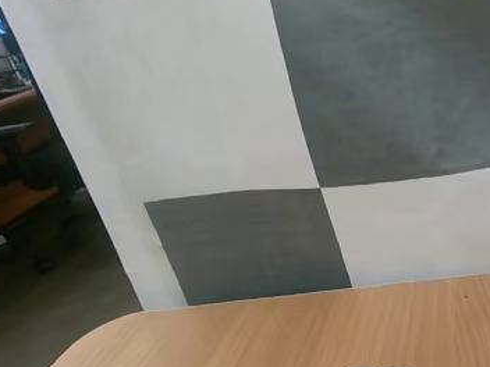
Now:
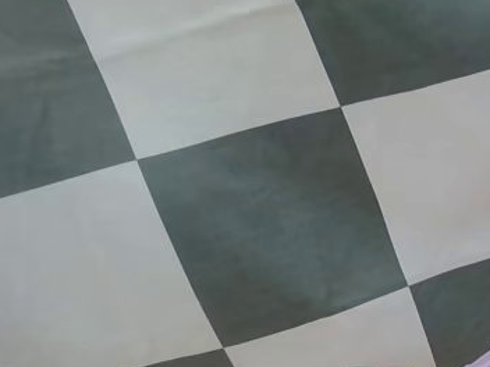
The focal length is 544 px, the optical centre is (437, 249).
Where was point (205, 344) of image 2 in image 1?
[303, 180]
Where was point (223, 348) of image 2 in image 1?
[320, 188]
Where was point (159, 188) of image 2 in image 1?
[281, 2]
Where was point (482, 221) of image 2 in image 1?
out of view
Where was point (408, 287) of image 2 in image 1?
out of view
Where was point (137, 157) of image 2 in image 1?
out of view
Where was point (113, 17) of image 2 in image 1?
out of view
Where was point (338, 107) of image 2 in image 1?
out of view
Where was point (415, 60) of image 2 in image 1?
out of view
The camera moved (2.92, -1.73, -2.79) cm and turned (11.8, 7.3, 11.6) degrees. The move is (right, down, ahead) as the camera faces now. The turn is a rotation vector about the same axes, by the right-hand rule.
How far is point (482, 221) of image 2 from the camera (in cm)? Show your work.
Match in image 1: out of view, so can't triangulate
Estimated depth ~ 44.2 cm
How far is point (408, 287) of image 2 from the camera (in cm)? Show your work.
Match in image 1: out of view, so can't triangulate
Estimated depth ~ 44.9 cm
